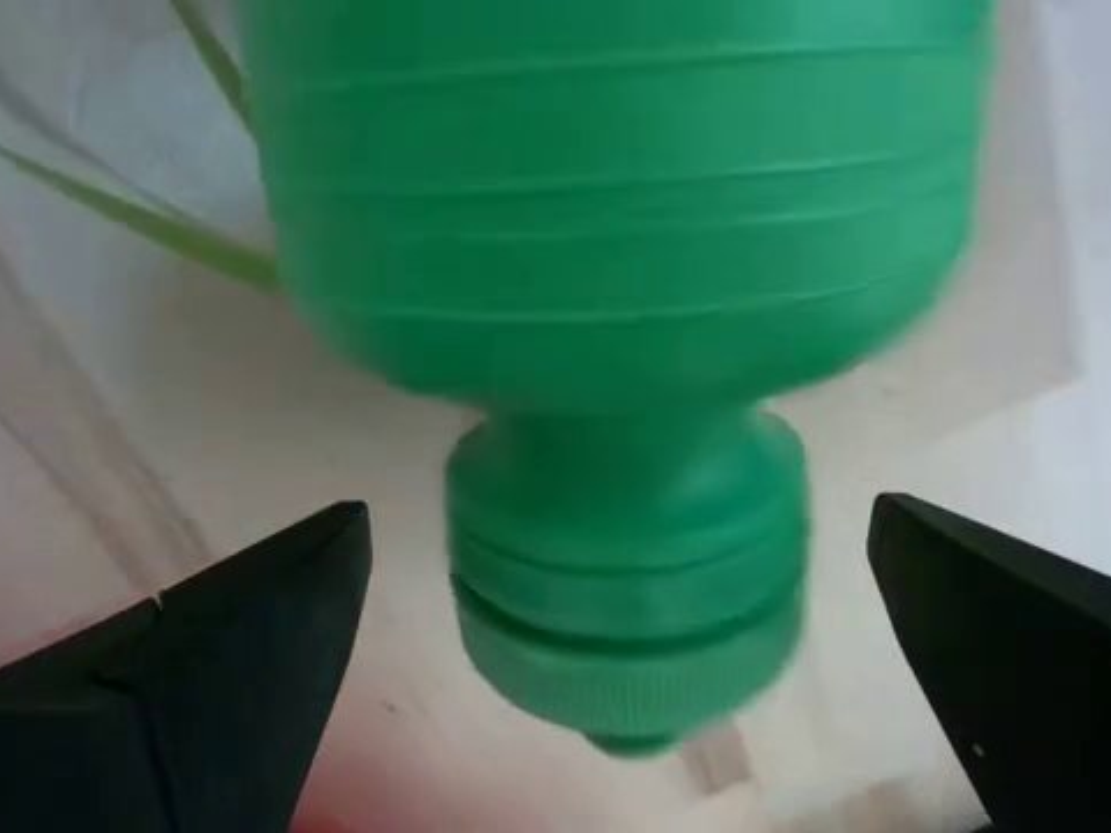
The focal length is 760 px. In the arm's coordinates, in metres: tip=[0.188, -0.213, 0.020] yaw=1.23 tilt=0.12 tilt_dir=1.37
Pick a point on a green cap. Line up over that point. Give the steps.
Green cap: pixel (630, 612)
Going straight down, the gripper lands at: (639, 545)
Error right in the picture ≈ -0.006 m
Error up in the picture ≈ 0.006 m (as if seen from straight overhead; perspective puts the point's pixel below the landing spot)
Picture right, in the arm's axes = (cos(yaw), sin(yaw)) = (cos(1.23), sin(1.23)) = (0.334, 0.942)
Picture up, in the arm's axes = (-sin(yaw), cos(yaw)) = (-0.942, 0.334)
Move = error right * picture right + error up * picture up = -0.006 * (0.334, 0.942) + 0.006 * (-0.942, 0.334) = (-0.008, -0.004) m
Goal = tip + move = (0.188, -0.213) + (-0.008, -0.004) = (0.180, -0.217) m
Length of the move = sqrt((-0.008)^2 + (-0.004)^2) = 0.009 m
Lined up already (within 0.02 m)? 0.009 < 0.02, so yes
